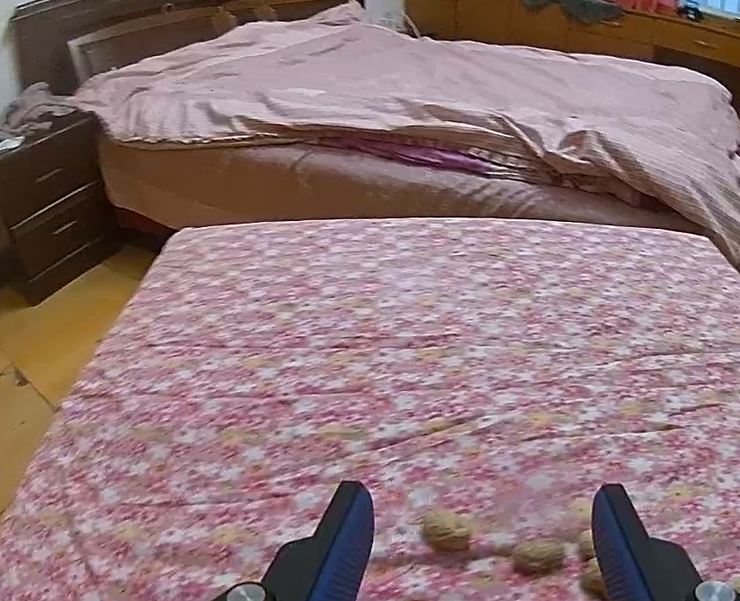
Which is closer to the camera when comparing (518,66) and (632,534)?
(632,534)

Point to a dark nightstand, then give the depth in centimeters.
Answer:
(47, 202), 151.3 centimeters

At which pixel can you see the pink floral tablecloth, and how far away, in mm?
[453,349], 356 mm

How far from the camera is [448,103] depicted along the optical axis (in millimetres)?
1048

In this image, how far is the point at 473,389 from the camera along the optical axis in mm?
322

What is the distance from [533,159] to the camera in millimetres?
900

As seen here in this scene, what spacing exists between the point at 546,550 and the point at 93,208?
1.865 meters

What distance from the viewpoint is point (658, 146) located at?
78.0 centimetres

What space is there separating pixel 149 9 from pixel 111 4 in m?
0.189

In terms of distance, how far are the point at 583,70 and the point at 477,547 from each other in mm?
1901

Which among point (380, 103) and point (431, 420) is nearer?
point (431, 420)

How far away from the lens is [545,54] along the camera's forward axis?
6.760ft

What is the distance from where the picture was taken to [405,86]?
142.4 centimetres

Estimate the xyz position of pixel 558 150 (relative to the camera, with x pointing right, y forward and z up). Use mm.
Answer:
(315, 859, 268)

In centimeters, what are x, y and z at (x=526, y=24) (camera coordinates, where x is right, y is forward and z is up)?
(87.8, 291.0, 175.7)

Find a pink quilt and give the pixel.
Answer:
[427, 107]

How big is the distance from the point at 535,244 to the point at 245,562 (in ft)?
1.226

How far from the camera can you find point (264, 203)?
123.5cm

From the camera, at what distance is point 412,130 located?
40.41 inches
